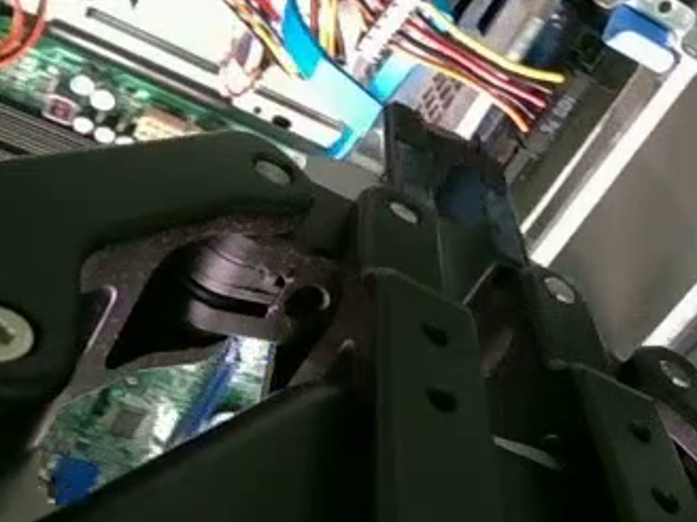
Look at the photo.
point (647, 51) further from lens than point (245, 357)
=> No
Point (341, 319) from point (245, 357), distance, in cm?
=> 33.2 centimetres
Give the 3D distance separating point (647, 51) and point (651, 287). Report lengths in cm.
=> 10.7 centimetres
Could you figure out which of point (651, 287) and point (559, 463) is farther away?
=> Point (651, 287)
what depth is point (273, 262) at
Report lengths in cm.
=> 11.1 centimetres
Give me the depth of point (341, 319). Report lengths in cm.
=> 10.7 centimetres
